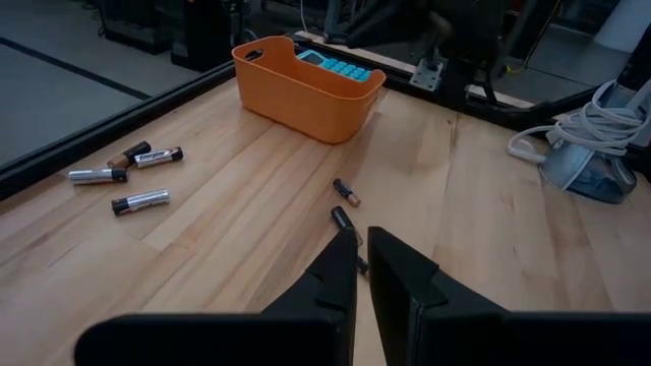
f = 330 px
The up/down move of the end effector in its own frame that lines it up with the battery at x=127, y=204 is 6.7 cm down.
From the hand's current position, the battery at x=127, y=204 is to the left.
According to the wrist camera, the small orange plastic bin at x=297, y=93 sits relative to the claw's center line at 2.2 cm up.
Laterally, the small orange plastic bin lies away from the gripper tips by 5.1 cm to the left.
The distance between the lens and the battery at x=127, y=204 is 30.8 cm.
